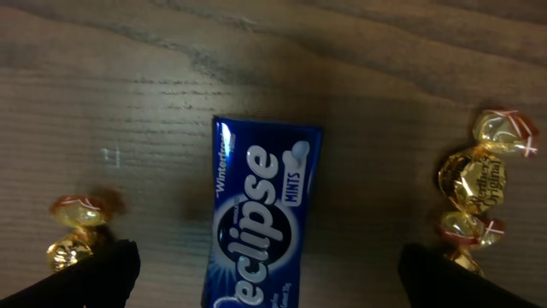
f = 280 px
Q1. If this photo were mirrored left to right, would the small gold candy @ (68,252) end up on the right half?
A1. yes

Q2. For the longest reach from an image edge to the small gold candy @ (68,252), should the arm enter from the right or left edge?
A2. right

